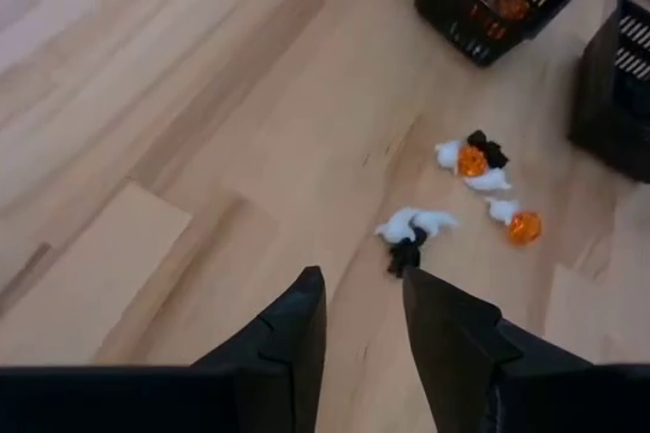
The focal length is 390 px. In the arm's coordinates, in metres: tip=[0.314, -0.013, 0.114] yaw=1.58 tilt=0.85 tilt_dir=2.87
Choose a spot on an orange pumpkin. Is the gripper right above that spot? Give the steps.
Orange pumpkin: at (524, 229)
Where the gripper would land: (289, 349)
Offset right in the image ~ 0.163 m
Offset up in the image ~ 0.087 m
Image right, in the arm's axes = (cos(yaw), sin(yaw)) = (cos(1.58), sin(1.58)) = (-0.009, 1.000)
Image up, in the arm's axes = (-sin(yaw), cos(yaw)) = (-1.000, -0.009)
Move = offset right * image right + offset up * image up = 0.163 * (-0.009, 1.000) + 0.087 * (-1.000, -0.009) = (-0.088, 0.162) m
Target = tip + move = (0.314, -0.013) + (-0.088, 0.162) = (0.226, 0.149) m
Length of the move = sqrt((-0.088)**2 + 0.162**2) = 0.184 m
Lined up (within 0.02 m)? 0.184 >= 0.02, so no
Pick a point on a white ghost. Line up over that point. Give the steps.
White ghost: at (492, 181)
Where the gripper would land: (289, 349)
Offset right in the image ~ 0.145 m
Offset up in the image ~ 0.124 m
Image right, in the arm's axes = (cos(yaw), sin(yaw)) = (cos(1.58), sin(1.58)) = (-0.009, 1.000)
Image up, in the arm's axes = (-sin(yaw), cos(yaw)) = (-1.000, -0.009)
Move = offset right * image right + offset up * image up = 0.145 * (-0.009, 1.000) + 0.124 * (-1.000, -0.009) = (-0.125, 0.144) m
Target = tip + move = (0.314, -0.013) + (-0.125, 0.144) = (0.189, 0.131) m
Length of the move = sqrt((-0.125)**2 + 0.144**2) = 0.191 m
Already lined up (within 0.02 m)? 0.191 >= 0.02, so no
